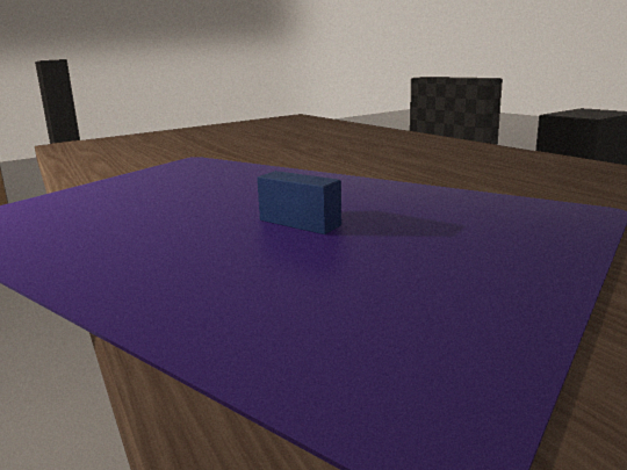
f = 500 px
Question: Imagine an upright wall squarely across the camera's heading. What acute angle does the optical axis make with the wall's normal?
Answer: 21°

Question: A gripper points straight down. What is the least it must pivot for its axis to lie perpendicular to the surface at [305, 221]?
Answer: 90°

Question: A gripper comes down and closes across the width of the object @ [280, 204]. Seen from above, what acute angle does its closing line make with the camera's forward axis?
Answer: 35°

